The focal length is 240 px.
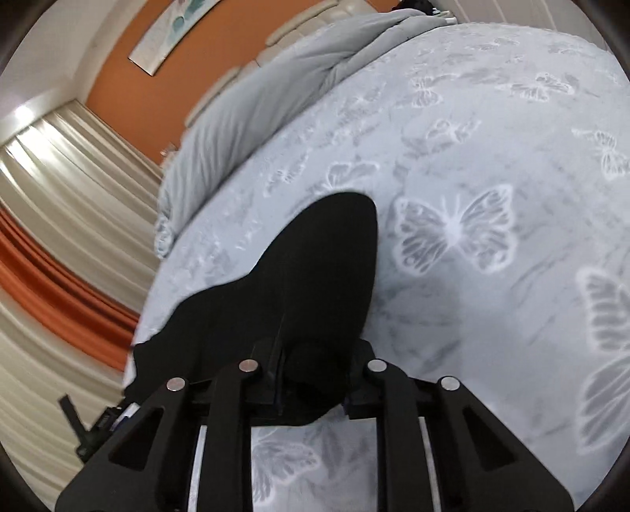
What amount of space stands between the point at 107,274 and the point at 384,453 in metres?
1.78

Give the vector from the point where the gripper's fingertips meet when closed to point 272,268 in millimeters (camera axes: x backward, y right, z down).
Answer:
(-161, -50, -22)

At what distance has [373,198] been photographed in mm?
261

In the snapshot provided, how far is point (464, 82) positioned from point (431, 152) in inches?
7.77

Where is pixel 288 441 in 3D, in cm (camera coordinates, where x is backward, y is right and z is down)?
(-16.4, -2.2, 16.1)

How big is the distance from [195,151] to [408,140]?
85.4 cm

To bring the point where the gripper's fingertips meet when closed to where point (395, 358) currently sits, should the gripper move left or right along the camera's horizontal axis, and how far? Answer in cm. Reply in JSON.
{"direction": "right", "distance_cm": 5.7}

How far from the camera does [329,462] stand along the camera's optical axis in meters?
0.13

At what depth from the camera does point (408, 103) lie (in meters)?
0.33

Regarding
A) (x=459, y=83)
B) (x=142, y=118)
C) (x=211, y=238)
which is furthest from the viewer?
(x=142, y=118)

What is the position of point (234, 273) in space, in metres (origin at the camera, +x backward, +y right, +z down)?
(-0.390, -0.131, 0.030)

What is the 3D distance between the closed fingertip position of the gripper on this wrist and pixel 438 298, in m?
0.09

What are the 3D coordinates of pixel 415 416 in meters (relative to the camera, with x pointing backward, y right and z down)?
(-0.052, 0.028, 0.045)

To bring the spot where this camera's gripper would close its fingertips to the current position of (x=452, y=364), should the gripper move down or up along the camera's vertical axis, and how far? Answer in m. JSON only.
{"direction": "down", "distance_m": 0.033}

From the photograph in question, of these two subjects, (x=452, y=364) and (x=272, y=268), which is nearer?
(x=452, y=364)

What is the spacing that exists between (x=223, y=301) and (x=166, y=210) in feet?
2.96

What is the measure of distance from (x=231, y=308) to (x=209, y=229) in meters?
0.42

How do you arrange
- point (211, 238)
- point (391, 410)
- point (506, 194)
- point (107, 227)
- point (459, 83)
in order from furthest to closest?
point (107, 227), point (211, 238), point (459, 83), point (506, 194), point (391, 410)

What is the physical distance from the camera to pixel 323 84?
0.74 metres

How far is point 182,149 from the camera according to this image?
0.85m

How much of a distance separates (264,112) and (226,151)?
0.686 feet

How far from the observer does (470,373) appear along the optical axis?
0.375ft

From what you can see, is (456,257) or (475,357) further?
(456,257)

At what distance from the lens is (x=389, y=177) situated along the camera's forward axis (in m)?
0.26

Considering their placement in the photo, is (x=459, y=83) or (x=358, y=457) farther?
(x=459, y=83)

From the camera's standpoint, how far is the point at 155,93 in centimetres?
141.2

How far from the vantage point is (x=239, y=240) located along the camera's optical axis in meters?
0.45
